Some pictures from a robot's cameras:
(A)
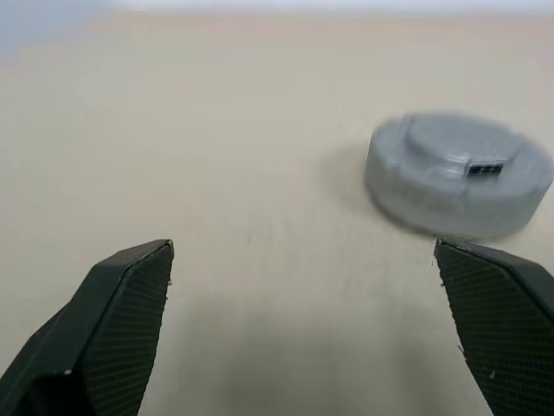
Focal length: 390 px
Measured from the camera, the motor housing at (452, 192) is 17.2 centimeters away.
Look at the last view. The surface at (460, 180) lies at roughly 17.7 centimeters from the camera.
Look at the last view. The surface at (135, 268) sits 7.5 centimeters from the camera.
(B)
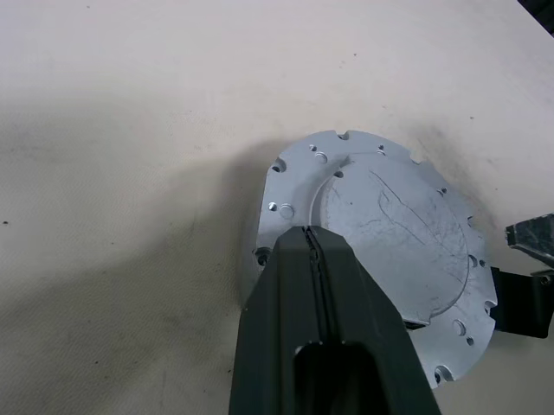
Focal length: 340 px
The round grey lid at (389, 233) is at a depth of 11.4 centimeters.
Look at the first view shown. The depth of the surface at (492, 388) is 7.7 centimeters.
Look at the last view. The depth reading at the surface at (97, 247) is 10.7 centimeters.
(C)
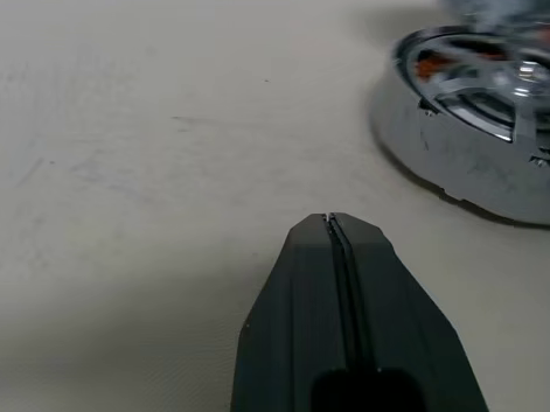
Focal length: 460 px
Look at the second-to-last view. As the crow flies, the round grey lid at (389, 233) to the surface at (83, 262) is 9.8 centimeters.
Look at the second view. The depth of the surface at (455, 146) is 21.6 centimeters.
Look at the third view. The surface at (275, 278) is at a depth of 7.7 centimeters.
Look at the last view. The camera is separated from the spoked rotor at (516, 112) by 12.9 centimeters.
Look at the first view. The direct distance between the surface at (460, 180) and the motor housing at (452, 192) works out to 0.9 centimeters.
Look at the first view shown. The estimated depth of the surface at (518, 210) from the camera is 17.6 centimeters.
